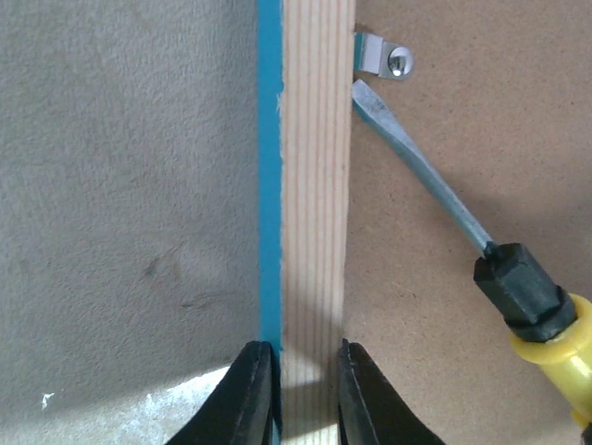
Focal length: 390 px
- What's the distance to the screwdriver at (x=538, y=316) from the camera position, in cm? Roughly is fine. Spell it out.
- eight centimetres
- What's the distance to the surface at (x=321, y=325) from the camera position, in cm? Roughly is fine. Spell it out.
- eight centimetres
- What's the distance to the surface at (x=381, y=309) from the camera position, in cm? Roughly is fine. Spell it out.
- eleven centimetres
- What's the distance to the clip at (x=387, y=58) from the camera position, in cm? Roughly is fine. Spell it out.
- nine centimetres
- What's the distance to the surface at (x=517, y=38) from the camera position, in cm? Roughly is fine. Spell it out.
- ten centimetres
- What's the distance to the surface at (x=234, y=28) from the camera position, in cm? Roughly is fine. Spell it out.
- eight centimetres
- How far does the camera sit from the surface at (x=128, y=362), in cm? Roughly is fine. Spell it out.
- nine centimetres
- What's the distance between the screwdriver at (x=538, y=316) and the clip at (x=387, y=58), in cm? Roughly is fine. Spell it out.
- seven centimetres
